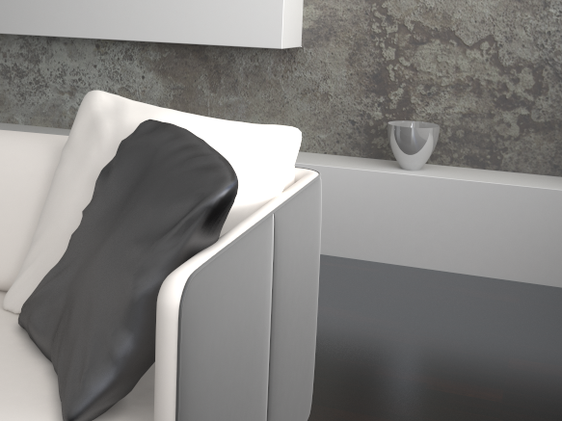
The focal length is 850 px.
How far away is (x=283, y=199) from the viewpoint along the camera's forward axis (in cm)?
173

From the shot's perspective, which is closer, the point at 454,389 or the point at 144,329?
the point at 144,329

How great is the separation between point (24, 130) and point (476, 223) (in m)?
2.24

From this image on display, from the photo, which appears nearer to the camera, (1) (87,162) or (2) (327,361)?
(1) (87,162)

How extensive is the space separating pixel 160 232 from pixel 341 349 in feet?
4.66

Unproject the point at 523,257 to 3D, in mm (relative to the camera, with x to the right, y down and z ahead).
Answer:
(959, 182, 3428)

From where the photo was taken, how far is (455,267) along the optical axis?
352cm

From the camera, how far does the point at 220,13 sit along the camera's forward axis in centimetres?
361

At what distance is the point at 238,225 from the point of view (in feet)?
4.99

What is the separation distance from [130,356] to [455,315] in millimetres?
1889

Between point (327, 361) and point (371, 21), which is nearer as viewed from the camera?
point (327, 361)

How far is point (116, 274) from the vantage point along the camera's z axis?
1.44 metres

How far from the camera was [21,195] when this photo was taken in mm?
1973

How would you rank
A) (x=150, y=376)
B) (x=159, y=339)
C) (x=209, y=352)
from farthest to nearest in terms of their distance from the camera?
(x=150, y=376)
(x=209, y=352)
(x=159, y=339)

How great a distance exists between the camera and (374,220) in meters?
3.59

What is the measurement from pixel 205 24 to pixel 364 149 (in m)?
0.91

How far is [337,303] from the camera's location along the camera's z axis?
311cm

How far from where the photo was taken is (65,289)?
1.62 metres

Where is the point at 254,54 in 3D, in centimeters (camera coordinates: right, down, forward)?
(-13, -72, 389)

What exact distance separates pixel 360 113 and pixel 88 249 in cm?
234

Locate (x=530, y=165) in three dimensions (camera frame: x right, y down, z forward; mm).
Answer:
(1052, -194, 3613)

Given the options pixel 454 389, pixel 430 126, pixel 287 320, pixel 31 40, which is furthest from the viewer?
pixel 31 40

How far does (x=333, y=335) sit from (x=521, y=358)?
58 cm
